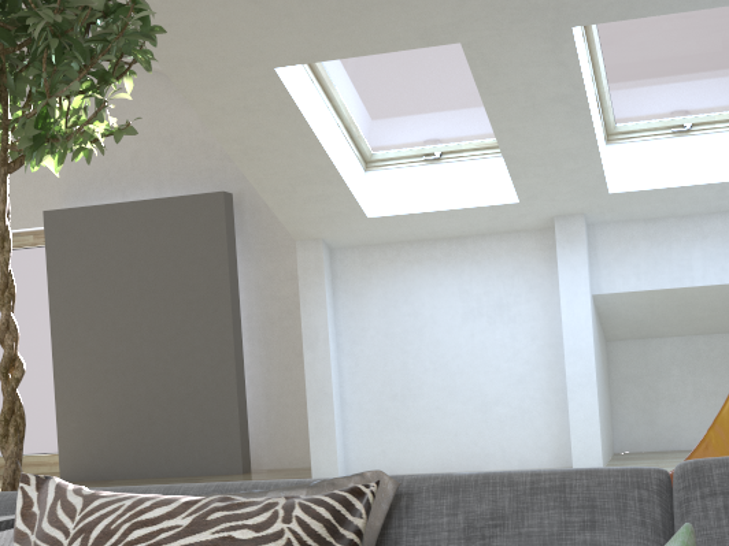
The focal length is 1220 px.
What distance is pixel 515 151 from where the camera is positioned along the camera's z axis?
747 centimetres

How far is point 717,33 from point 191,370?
4845mm

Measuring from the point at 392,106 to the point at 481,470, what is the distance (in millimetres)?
2619

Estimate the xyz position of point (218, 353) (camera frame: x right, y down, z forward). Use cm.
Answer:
(-115, 64, 962)

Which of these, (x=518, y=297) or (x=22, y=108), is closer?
(x=22, y=108)

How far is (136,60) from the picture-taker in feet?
9.15

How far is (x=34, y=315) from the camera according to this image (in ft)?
35.0

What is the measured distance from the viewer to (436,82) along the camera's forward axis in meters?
7.52

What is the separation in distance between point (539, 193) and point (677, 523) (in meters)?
6.30

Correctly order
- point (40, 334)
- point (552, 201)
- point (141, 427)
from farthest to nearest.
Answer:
1. point (40, 334)
2. point (141, 427)
3. point (552, 201)

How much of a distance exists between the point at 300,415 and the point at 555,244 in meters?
2.64

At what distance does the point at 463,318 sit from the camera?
8551 millimetres

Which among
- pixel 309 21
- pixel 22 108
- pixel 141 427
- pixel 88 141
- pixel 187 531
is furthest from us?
pixel 141 427

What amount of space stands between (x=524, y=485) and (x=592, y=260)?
6.61 m

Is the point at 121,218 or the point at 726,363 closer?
the point at 726,363

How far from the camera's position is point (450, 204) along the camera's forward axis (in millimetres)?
8209

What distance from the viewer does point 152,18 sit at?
6378 mm

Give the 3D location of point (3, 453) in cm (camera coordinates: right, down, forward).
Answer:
(-77, 38, 258)

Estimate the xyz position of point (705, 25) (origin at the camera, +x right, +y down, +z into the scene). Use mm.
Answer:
(1920, -1396, 6887)

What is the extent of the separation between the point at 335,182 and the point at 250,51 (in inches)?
59.3

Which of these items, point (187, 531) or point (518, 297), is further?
point (518, 297)

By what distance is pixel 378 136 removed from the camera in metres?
8.12

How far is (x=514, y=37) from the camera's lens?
641cm
